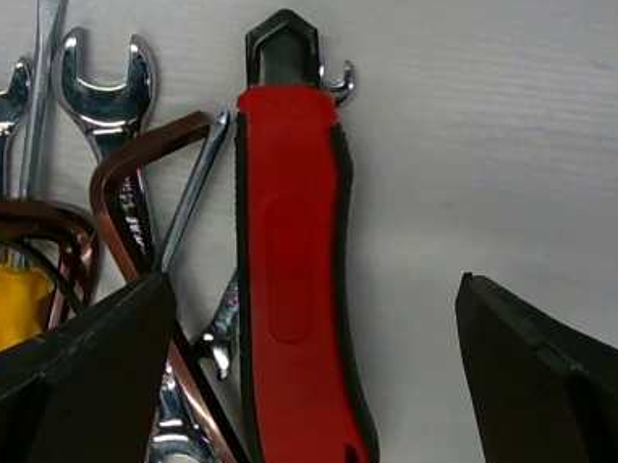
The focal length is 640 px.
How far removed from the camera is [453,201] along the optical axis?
0.20 m

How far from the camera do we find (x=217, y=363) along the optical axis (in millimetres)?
207

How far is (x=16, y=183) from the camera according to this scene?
193 millimetres

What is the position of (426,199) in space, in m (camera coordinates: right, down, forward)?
(0.036, -0.010, 0.195)

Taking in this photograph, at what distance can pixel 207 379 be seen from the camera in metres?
0.21

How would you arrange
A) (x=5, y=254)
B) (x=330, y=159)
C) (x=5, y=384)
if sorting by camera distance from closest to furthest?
(x=5, y=384) < (x=330, y=159) < (x=5, y=254)

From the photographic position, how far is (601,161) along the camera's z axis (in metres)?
0.19

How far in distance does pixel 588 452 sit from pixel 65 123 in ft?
0.54

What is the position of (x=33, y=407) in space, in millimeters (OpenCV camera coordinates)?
(-34, 22, 80)

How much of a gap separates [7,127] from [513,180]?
15.2cm

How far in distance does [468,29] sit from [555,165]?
0.161 feet

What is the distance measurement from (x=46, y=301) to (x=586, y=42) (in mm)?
179

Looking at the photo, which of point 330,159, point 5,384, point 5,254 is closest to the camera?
point 5,384

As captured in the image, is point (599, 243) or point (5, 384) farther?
point (599, 243)

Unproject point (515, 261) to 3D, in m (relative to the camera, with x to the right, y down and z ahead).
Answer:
(0.065, 0.009, 0.200)

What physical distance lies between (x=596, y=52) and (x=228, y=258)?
4.94 inches

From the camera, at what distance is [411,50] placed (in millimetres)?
182

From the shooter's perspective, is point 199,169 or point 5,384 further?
point 199,169

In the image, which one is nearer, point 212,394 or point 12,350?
point 12,350

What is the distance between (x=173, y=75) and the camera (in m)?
0.18

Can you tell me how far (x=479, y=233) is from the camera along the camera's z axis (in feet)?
0.65

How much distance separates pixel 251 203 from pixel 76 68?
65mm

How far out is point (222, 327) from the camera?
204mm
